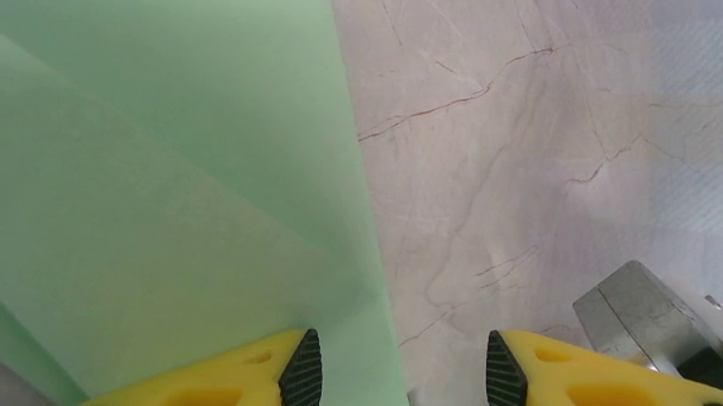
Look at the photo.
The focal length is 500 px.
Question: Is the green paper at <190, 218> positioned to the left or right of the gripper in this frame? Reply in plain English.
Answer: To center on the green paper at <190, 218>, the arm must translate left.

